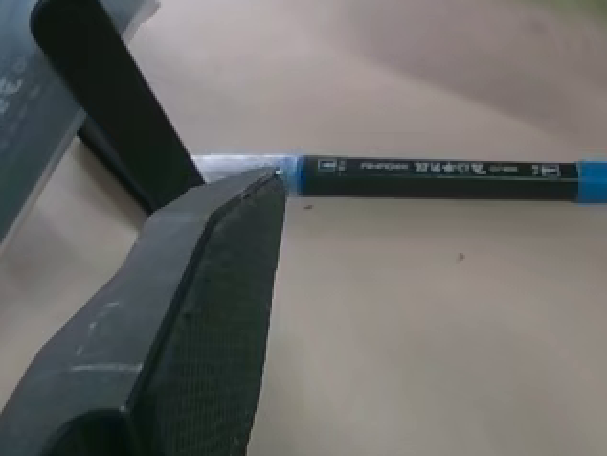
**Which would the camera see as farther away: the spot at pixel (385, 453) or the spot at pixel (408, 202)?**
the spot at pixel (408, 202)

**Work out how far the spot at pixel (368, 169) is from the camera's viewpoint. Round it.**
~20 cm

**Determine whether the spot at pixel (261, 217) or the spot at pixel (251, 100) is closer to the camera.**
the spot at pixel (261, 217)

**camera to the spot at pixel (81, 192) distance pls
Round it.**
~21 cm

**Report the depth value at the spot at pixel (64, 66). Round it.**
~14 cm

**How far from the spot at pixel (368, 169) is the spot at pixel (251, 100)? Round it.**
~5 cm

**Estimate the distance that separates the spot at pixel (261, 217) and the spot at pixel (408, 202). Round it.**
~11 cm

